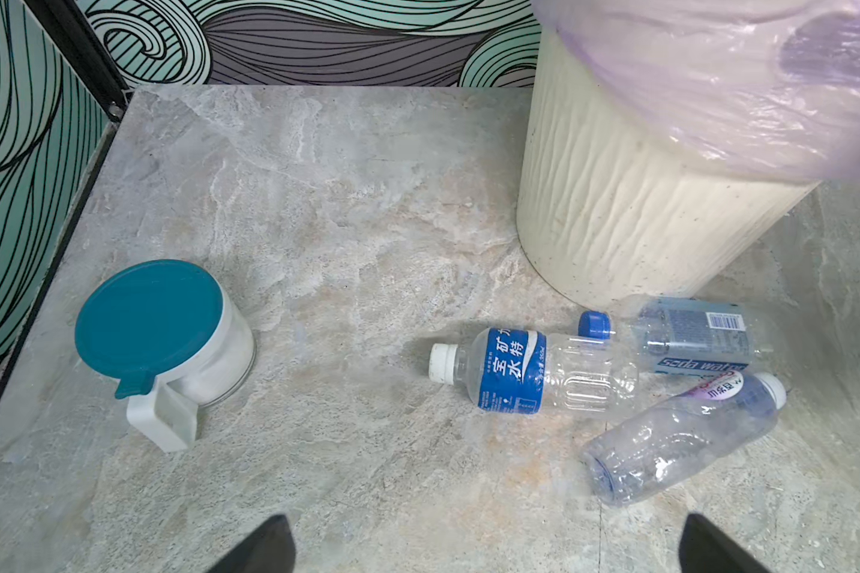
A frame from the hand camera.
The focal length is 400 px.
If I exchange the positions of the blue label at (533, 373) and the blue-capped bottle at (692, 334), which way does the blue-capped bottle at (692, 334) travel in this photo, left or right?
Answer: left
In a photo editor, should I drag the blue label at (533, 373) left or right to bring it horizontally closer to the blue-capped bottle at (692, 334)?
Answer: right
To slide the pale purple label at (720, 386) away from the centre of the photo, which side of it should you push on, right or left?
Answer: left
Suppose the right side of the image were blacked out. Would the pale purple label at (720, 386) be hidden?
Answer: yes
